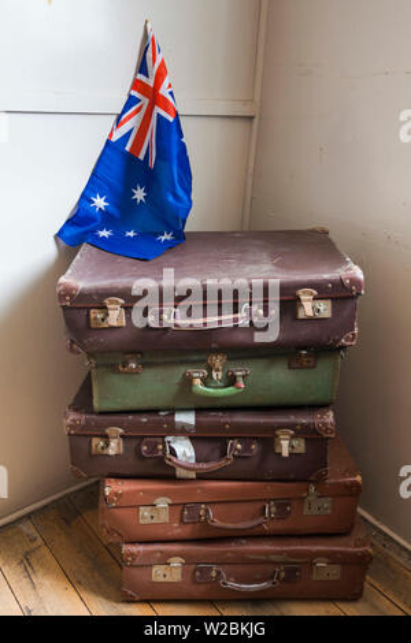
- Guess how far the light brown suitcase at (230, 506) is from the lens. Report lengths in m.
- 2.052 meters
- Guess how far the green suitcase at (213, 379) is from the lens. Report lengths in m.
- 1.971 meters
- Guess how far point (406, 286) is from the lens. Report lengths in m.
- 2.166 meters
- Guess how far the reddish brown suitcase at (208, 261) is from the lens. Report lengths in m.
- 2.027 meters
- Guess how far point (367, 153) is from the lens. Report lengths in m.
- 2.192 meters
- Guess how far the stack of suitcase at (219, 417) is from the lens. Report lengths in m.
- 1.985 meters
